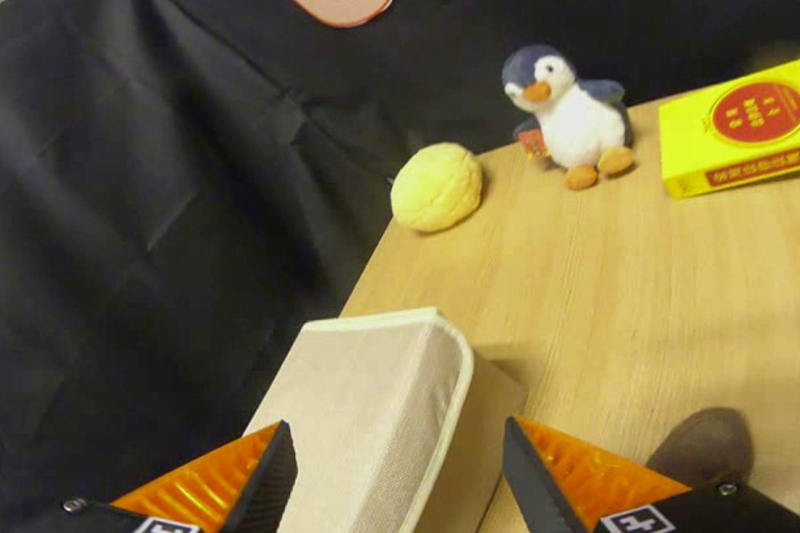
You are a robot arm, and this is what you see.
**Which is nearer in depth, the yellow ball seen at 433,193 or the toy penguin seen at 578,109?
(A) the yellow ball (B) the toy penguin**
B

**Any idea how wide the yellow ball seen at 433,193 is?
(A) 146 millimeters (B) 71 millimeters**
A

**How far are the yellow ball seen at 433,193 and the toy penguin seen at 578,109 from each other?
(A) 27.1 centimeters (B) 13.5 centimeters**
A

